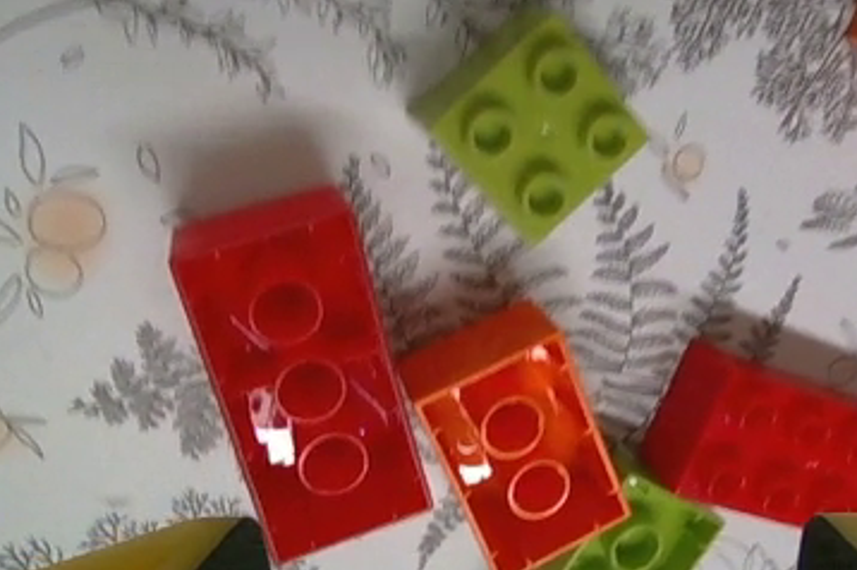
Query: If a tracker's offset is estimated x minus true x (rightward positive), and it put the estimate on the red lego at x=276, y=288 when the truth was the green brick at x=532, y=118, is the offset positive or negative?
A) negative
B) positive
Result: A
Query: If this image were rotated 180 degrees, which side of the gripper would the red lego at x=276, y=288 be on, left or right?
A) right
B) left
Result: A
